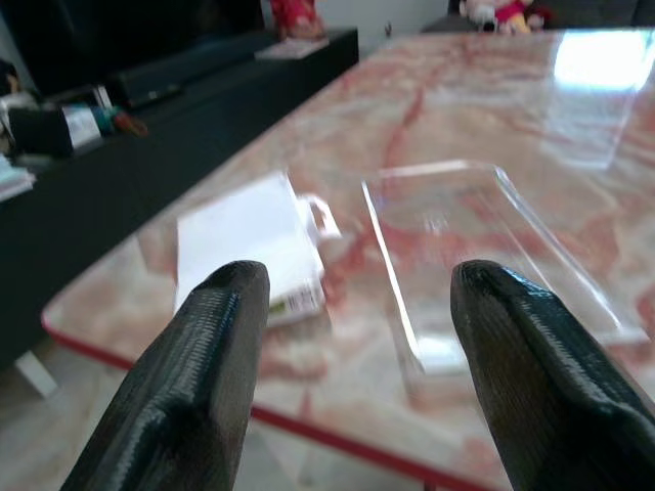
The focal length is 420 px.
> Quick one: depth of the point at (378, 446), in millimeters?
Looks like 167 mm.
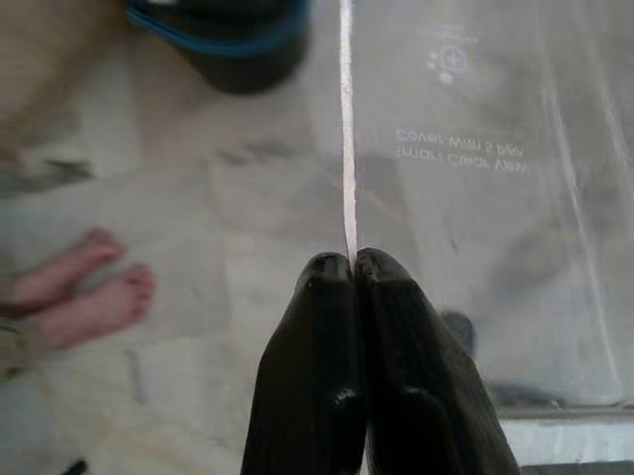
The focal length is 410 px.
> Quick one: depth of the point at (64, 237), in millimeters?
Looks like 807 mm.
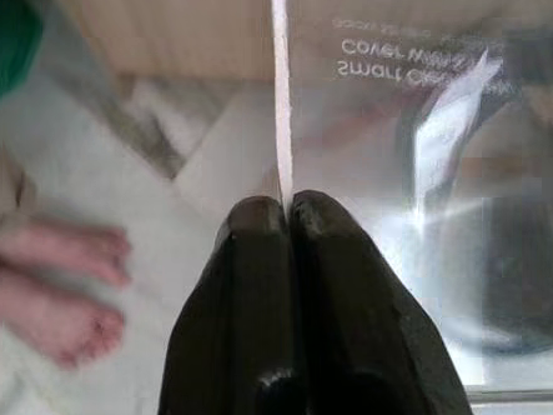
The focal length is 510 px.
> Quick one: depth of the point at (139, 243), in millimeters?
Looks like 732 mm.
